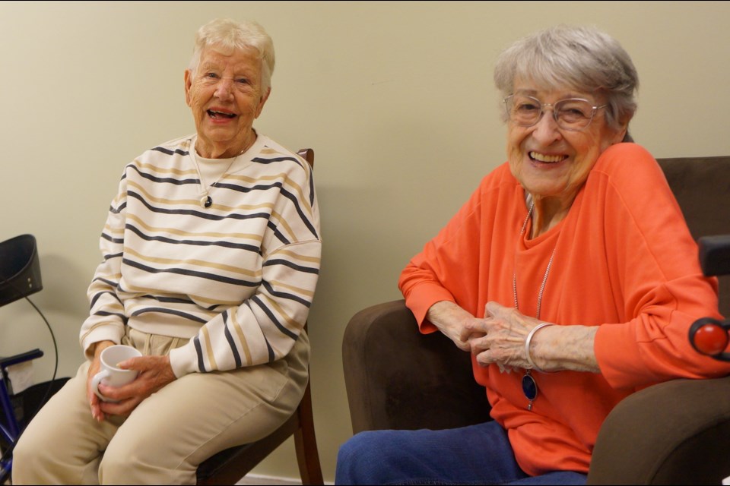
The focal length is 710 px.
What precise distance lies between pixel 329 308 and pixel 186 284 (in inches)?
24.0

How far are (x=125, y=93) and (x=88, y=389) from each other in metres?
1.05

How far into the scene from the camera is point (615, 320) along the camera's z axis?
4.54ft

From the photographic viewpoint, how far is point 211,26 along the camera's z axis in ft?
5.84

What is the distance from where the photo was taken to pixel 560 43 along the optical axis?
1.40 metres

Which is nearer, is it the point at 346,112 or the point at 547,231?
the point at 547,231

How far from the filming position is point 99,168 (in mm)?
2357

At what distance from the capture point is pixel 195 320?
1.71 meters

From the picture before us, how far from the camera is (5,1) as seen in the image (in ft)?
7.74

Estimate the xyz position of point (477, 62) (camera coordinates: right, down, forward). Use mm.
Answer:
(308, -495, 1940)

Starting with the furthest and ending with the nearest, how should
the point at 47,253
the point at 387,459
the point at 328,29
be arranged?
the point at 47,253
the point at 328,29
the point at 387,459

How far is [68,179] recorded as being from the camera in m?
2.39

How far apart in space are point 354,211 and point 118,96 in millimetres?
874

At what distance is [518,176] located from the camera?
152cm

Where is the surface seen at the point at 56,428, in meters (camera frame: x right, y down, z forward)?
(-0.69, 0.42, 1.58)

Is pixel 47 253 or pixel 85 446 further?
pixel 47 253

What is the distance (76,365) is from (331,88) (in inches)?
52.9

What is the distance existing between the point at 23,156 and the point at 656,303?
6.89 feet

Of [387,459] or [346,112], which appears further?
[346,112]

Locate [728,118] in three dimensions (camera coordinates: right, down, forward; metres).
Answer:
(0.91, -0.31, 1.78)

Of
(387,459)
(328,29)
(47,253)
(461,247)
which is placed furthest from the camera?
(47,253)

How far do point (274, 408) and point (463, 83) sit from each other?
1.01m

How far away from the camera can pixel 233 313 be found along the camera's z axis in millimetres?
1673
